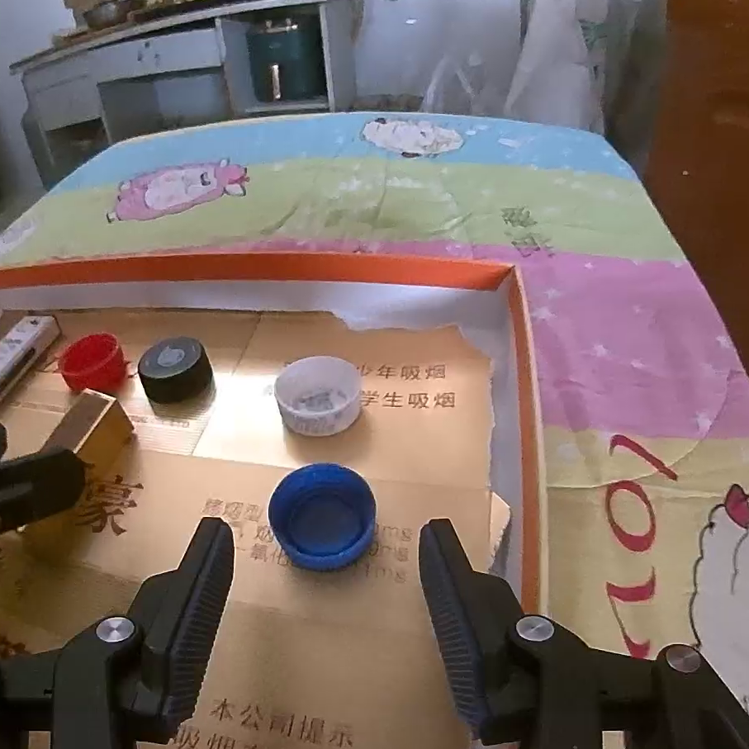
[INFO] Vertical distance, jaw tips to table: 2.5 centimetres
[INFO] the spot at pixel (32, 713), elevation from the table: 7.0 centimetres
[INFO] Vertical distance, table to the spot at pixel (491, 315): 1.7 centimetres
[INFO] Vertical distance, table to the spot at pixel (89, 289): 1.6 centimetres
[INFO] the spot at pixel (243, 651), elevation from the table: 0.0 centimetres
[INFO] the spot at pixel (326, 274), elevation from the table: 2.5 centimetres
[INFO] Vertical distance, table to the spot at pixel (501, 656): 6.1 centimetres
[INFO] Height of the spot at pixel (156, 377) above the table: 1.6 centimetres
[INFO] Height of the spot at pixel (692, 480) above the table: 0.0 centimetres
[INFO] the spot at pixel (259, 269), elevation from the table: 2.6 centimetres
